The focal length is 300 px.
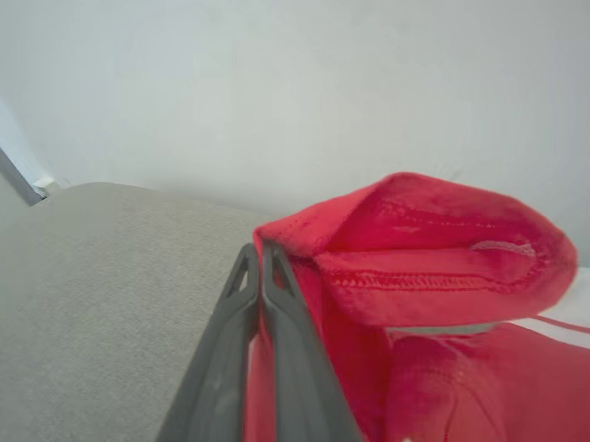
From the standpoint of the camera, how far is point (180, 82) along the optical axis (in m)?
0.463

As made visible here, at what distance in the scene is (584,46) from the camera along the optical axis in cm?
25.3

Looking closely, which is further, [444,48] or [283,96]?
[283,96]

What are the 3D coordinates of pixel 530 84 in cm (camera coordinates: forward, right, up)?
(28.2, 20.8, 12.1)

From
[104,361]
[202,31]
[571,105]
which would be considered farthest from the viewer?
[202,31]

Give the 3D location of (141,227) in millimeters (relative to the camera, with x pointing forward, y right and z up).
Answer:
(378, -199, -8)

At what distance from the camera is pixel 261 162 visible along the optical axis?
1.541 ft

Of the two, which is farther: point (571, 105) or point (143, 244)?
point (143, 244)

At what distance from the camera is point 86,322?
0.812 feet

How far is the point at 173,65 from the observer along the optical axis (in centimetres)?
45.3

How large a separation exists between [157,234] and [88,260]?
0.082 meters

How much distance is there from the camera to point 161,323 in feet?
0.771

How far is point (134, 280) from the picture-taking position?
0.939 feet

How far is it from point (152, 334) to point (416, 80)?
1.131 ft

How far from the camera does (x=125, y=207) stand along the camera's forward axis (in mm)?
415

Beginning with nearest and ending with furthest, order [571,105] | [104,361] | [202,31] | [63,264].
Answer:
1. [104,361]
2. [571,105]
3. [63,264]
4. [202,31]

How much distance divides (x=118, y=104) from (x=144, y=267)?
0.403 metres

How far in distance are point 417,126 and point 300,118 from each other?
0.469 ft

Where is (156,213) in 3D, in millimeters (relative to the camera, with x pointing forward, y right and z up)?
(399, -188, 10)

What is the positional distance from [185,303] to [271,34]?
1.046 ft

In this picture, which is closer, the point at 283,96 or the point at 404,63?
the point at 404,63

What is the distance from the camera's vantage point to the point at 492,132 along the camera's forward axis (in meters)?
0.314

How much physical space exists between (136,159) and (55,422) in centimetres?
54.5
